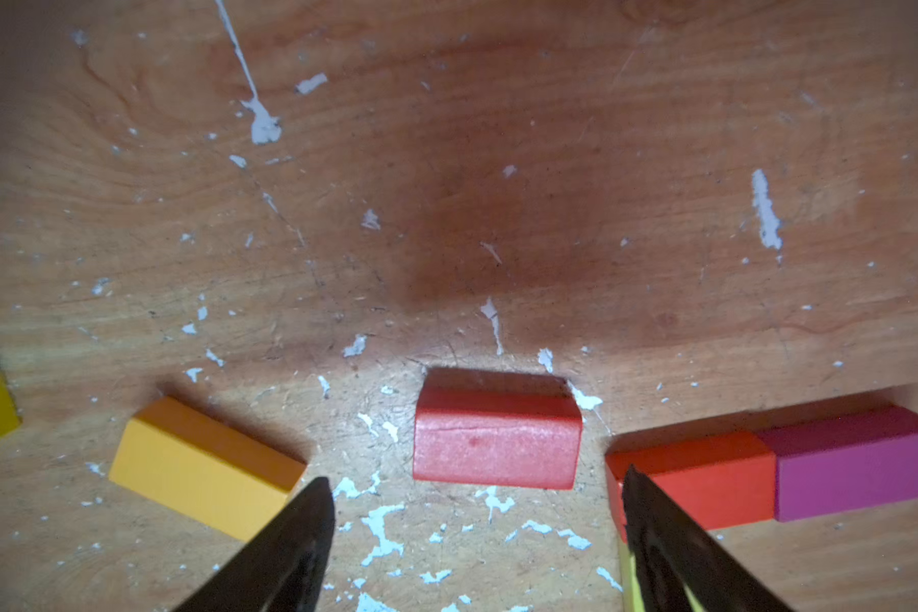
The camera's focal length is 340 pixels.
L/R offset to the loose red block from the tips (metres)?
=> 0.005m to the right, more or less.
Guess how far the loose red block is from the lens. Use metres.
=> It's about 0.124m away.
